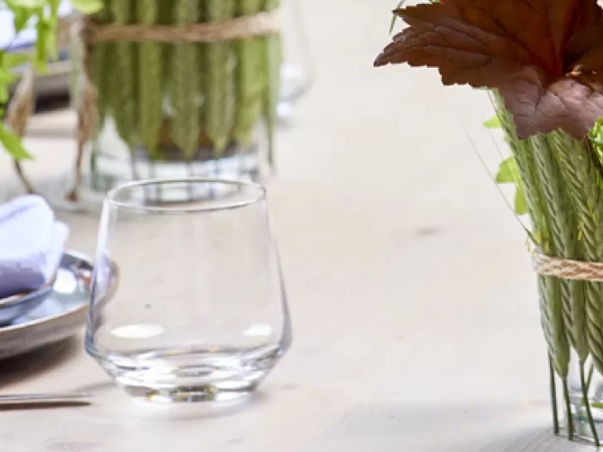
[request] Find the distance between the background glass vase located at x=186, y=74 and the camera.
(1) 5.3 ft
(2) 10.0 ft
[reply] (1)
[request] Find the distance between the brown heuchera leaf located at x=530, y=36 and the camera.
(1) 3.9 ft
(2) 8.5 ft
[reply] (1)
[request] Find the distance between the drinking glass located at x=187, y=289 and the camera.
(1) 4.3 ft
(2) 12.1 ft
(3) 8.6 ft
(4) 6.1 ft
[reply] (1)
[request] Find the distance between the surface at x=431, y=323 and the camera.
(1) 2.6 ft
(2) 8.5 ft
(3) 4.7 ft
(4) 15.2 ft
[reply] (3)
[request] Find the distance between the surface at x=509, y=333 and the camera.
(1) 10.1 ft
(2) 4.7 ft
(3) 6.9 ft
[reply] (2)
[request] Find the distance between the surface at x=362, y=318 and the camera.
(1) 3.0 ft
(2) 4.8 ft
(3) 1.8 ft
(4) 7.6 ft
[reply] (2)
